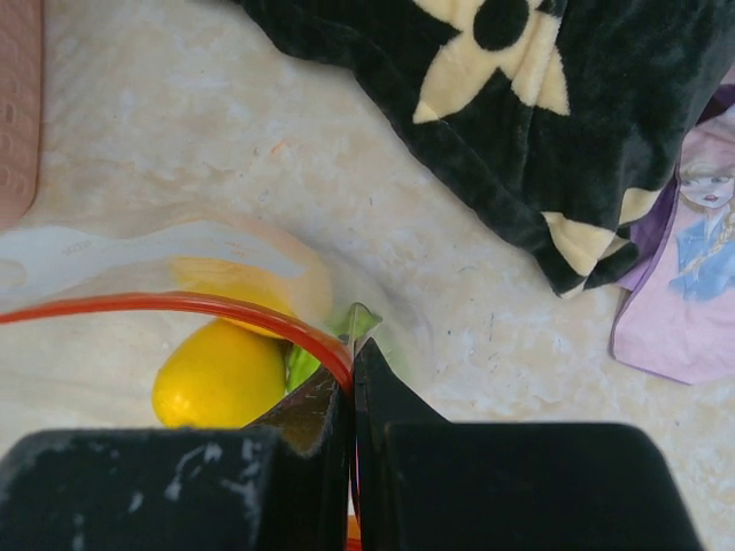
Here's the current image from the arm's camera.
Q1. In this image, is the spot at (211, 133) over 800 mm away from the camera? True or false?
A1. False

Q2. Does the spot at (701, 419) lie farther from the camera than the spot at (530, 75)? True or false?
A2. True

Q3. Of the spot at (412, 379) and the spot at (596, 176), which has the smaller depth? Tell me briefly.
A3. Looks like the spot at (596, 176).

Q4. How far does the camera sit from the spot at (140, 114)? [mm] Tell me briefly.
A4. Somewhere near 369 mm.

